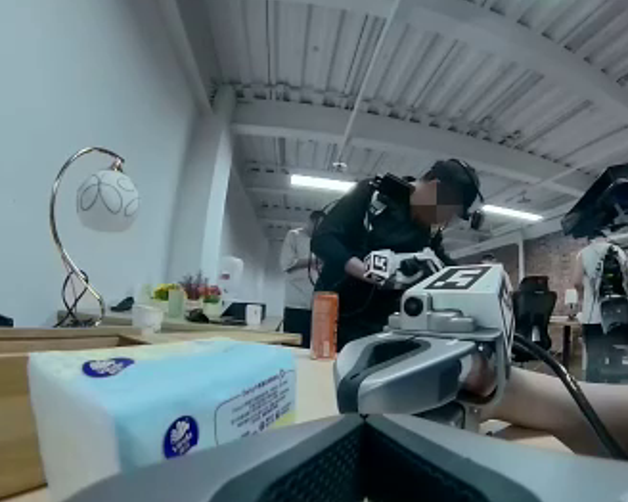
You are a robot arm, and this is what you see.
What's the camera depth reading for pixel (x=498, y=211)? Answer in meters.
3.92
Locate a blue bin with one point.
blue bin not visible
How far is pixel (x=326, y=98) away from pixel (x=556, y=209)? Answer in meters.
4.16
Check which of the tissue pack at (x=165, y=405) and pixel (x=523, y=255) is farther from the camera.
pixel (x=523, y=255)
